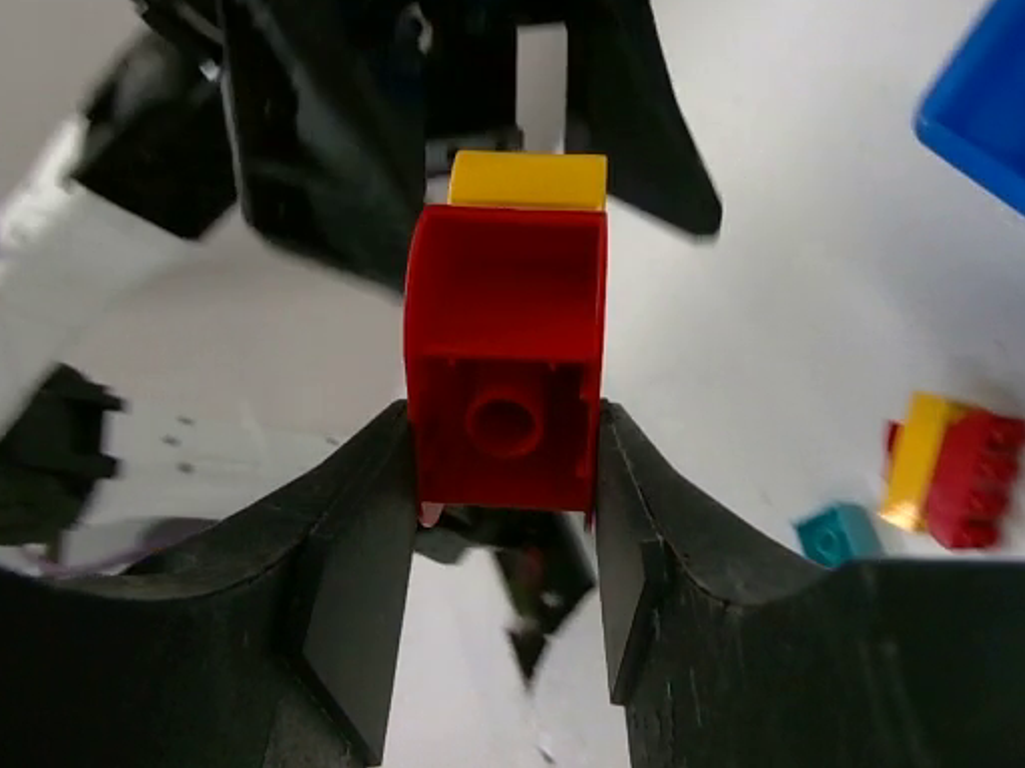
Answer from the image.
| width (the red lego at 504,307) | 1.2 in |
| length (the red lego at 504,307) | 2.1 in |
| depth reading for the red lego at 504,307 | 5.0 in |
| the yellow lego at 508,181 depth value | 6.0 in |
